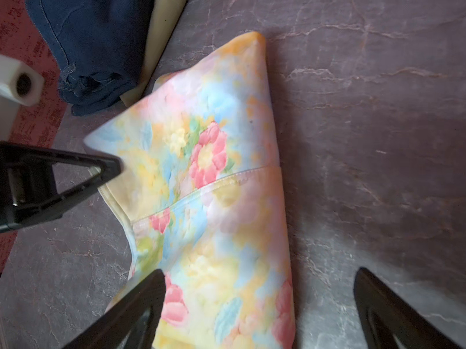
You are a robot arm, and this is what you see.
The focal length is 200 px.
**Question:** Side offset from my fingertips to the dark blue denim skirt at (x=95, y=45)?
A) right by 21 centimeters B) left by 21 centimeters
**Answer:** B)

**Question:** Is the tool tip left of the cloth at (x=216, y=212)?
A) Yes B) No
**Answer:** B)

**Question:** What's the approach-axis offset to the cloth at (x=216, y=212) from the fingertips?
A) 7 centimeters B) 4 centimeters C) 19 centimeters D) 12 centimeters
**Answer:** B)

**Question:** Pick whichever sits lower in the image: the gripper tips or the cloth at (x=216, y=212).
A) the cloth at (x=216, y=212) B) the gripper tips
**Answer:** B)

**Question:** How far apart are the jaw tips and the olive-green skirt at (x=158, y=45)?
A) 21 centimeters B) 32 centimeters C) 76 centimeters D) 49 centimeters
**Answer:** B)

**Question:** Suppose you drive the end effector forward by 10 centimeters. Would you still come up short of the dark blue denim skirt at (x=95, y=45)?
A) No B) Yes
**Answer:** B)

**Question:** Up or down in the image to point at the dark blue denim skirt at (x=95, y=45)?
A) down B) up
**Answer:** B)

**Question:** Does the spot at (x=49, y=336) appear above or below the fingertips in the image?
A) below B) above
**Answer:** A)

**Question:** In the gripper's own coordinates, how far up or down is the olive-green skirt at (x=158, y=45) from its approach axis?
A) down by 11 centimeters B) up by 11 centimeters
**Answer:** B)

